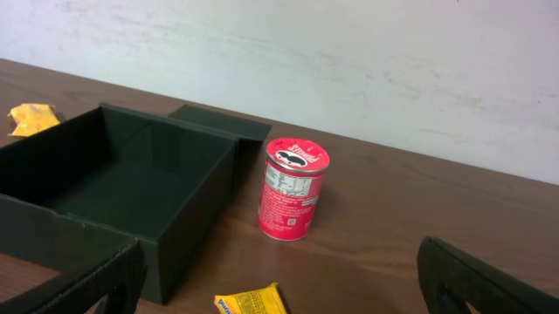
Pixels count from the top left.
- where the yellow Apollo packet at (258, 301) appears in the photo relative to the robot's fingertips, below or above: Below
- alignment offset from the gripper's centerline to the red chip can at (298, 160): 2 cm to the right and 6 cm down
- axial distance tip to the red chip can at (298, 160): 20 cm
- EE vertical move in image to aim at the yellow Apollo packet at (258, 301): Down
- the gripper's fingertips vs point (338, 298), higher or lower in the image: Higher
